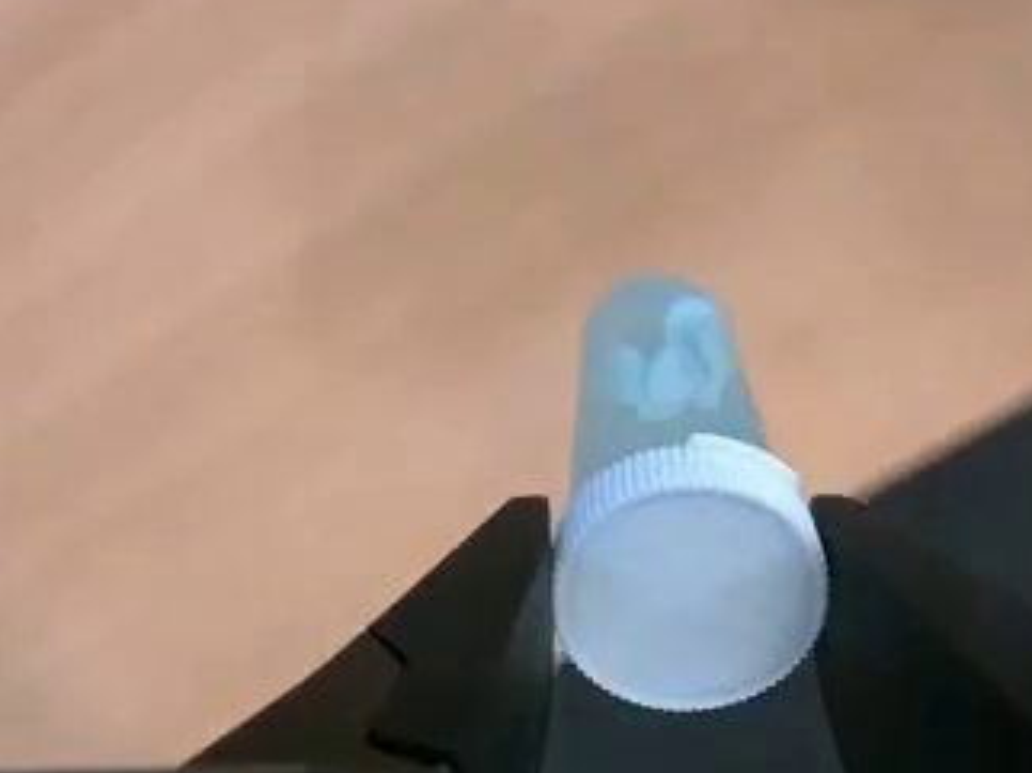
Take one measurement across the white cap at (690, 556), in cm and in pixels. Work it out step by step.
Actual size ≈ 2.6 cm
Opposite edges: (690, 441), (690, 710)
Size in pixels = 710 - 441 = 269 px
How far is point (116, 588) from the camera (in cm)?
19.3
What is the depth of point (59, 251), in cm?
17.2
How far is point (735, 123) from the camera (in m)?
0.163
